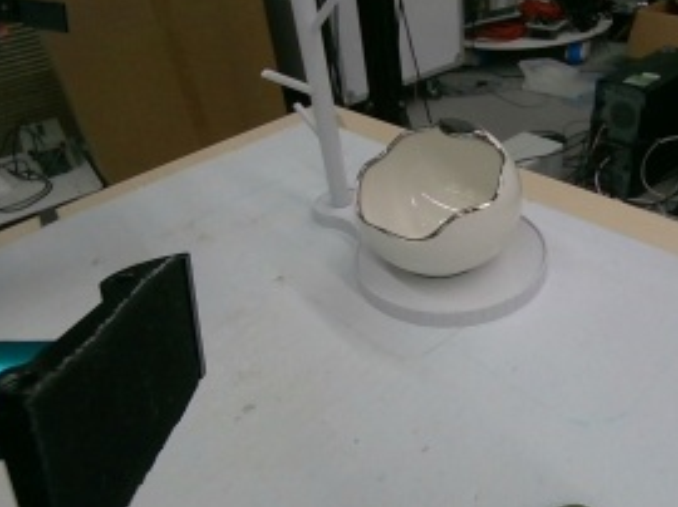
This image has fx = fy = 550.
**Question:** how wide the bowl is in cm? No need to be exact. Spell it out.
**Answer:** Thirteen centimetres.

